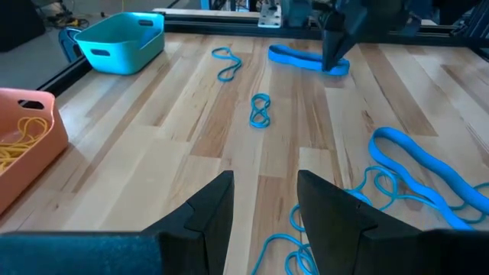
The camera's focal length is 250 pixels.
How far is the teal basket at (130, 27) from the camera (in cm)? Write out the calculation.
Real size ≈ 15.7 cm
Edge pixels: (88, 61), (163, 24)
Size in pixels = √((163 − 88)² + (61 − 24)²) = 84 px
Depth = focal length × real size / size in pixels = 250 × 15.7 / 84 = 46.7 cm
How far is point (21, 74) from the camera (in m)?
2.179
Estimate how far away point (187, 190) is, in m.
0.248
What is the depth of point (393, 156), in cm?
28.3
